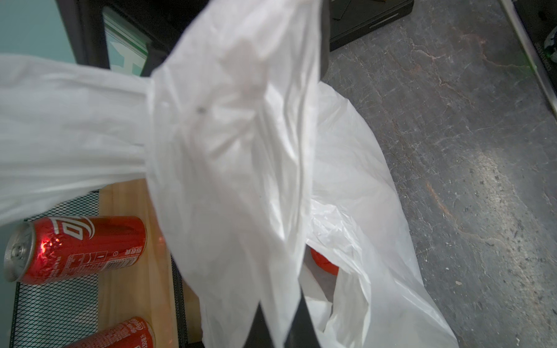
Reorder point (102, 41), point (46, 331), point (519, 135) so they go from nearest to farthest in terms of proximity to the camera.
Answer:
point (102, 41) < point (519, 135) < point (46, 331)

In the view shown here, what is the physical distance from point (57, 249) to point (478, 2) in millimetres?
662

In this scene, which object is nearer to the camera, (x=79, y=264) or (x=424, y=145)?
(x=79, y=264)

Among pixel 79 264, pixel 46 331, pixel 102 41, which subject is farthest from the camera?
pixel 46 331

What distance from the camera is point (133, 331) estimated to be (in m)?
0.26

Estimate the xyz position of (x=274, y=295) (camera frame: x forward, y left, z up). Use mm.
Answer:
(73, 1, -38)

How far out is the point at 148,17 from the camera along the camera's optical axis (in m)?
0.10

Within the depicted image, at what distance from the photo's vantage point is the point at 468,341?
0.28m

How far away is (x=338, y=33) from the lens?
15.70 inches

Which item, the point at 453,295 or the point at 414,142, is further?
the point at 414,142

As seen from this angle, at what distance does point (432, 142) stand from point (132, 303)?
498 millimetres

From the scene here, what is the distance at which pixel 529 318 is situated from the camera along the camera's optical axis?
0.26 m

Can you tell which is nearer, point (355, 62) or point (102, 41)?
point (102, 41)

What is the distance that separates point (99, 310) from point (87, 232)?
6.42 inches

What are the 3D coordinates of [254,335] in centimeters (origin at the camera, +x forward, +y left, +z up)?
(6.5, 0.7, -4.6)

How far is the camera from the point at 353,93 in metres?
0.39

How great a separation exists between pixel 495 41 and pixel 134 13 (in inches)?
18.88

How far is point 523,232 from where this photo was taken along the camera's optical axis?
27.0 cm

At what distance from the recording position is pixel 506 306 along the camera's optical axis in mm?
266

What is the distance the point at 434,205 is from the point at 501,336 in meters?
0.16

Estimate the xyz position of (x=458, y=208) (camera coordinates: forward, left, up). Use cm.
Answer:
(30.1, -26.3, -4.6)

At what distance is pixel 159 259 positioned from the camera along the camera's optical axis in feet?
0.97
